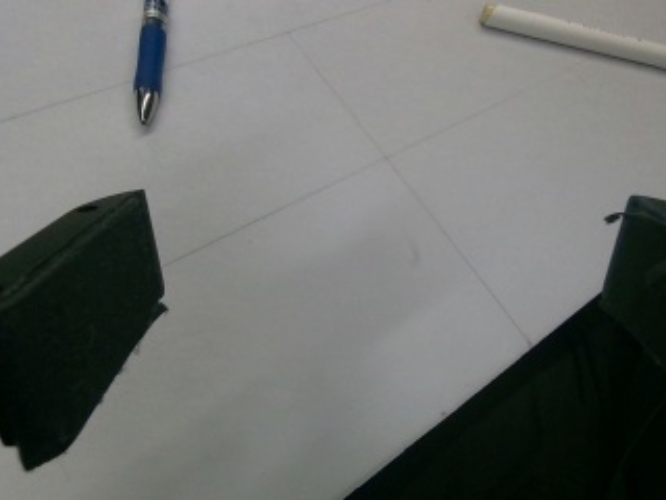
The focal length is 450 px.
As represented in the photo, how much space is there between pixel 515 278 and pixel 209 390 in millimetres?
137

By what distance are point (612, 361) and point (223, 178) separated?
0.706ft

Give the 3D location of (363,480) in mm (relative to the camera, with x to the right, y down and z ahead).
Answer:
(11, 80, 157)

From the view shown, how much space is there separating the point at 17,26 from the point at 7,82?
3.5 centimetres

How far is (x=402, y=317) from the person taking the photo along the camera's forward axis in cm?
18.4

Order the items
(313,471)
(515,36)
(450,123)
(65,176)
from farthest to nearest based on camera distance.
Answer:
(515,36), (450,123), (65,176), (313,471)

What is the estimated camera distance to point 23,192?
0.599ft

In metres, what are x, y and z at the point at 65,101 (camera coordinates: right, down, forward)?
(-0.119, -0.066, 0.204)

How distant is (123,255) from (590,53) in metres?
0.307

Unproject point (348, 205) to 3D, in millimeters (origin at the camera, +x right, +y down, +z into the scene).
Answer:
(7, -20, 203)

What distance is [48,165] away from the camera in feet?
0.621

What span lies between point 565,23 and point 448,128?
11.3 cm

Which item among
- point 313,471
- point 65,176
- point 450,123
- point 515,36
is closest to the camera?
point 313,471

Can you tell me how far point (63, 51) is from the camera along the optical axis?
21.5 cm

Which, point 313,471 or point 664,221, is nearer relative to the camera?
point 664,221

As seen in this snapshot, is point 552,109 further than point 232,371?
Yes

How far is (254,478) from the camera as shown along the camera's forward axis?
0.152 meters

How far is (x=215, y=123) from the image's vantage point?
0.211m

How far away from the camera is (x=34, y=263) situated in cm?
6.3

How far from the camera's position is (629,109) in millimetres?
260

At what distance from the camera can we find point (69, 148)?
19.4cm

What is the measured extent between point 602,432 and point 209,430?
0.636 feet
